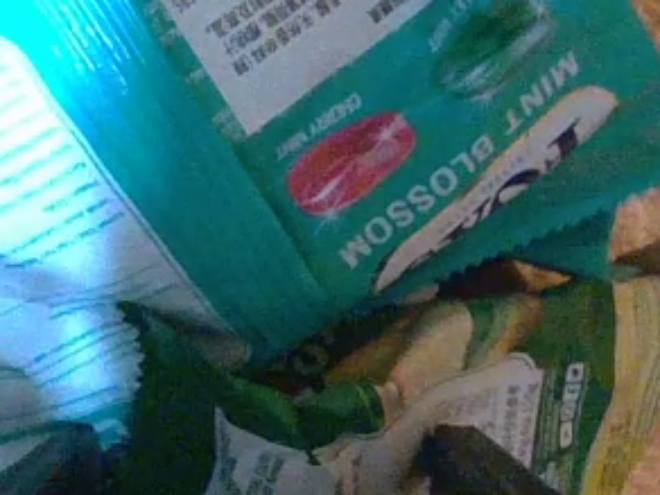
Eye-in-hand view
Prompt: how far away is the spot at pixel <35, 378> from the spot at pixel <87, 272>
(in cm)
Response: 1.7

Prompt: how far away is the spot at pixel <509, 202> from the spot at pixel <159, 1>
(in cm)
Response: 5.8

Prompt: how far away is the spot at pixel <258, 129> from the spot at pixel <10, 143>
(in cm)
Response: 3.1

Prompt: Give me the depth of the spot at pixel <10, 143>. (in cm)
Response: 10.8

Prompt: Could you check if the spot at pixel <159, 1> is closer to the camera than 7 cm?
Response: nope

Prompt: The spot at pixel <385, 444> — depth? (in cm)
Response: 12.5

